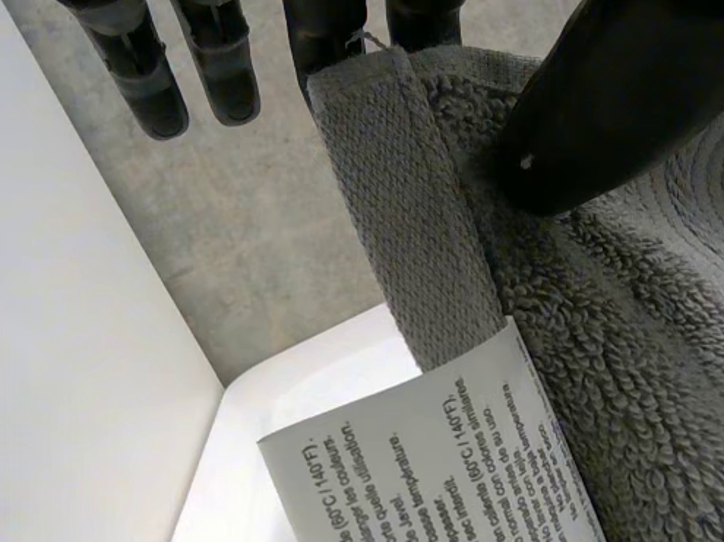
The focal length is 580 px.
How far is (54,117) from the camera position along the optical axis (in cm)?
58.6

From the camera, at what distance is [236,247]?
0.68 m

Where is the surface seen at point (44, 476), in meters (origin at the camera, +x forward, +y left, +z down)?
(0.330, 0.177, 0.115)

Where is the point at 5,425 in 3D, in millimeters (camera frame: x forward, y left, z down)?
(321, 192, 84)

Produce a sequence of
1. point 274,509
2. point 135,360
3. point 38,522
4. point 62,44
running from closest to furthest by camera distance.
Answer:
point 38,522
point 274,509
point 135,360
point 62,44

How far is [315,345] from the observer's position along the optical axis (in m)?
0.67

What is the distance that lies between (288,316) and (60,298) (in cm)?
29.1

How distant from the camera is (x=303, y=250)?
2.239 feet

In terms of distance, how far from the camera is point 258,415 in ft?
1.78

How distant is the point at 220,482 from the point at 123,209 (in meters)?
0.35

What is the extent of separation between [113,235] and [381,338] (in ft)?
0.94

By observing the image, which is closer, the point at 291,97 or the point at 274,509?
the point at 274,509

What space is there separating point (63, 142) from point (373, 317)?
36.3 centimetres

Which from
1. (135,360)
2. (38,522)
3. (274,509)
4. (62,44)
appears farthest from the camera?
(62,44)

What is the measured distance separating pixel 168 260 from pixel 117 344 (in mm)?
193

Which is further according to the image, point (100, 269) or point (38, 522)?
point (100, 269)

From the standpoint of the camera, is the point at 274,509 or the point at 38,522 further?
the point at 274,509

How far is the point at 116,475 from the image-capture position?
39.3cm

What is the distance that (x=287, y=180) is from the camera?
66.6 cm

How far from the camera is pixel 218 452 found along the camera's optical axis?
0.51 metres

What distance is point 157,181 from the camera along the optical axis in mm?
655

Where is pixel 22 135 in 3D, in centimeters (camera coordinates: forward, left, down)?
(50.7, 28.6, -11.5)
